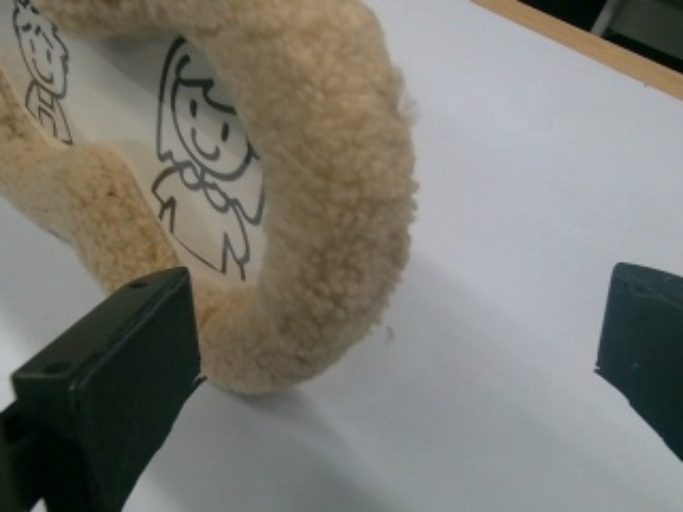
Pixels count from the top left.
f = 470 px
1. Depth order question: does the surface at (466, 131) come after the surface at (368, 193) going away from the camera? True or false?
true
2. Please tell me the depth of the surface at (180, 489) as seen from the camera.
Measured from the camera, the surface at (180, 489) is 13.8 cm away.
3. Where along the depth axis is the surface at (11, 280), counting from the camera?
From where the picture was taken, the surface at (11, 280) is about 17.1 cm away.
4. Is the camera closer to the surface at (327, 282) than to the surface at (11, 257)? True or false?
true
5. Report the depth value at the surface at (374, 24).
The surface at (374, 24) appears at a camera distance of 9.1 cm.
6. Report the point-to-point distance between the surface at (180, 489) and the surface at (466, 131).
The real-world distance between the surface at (180, 489) and the surface at (466, 131) is approximately 22.8 cm.
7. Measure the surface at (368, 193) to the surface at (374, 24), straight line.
As the crow flies, the surface at (368, 193) to the surface at (374, 24) is 3.4 cm.
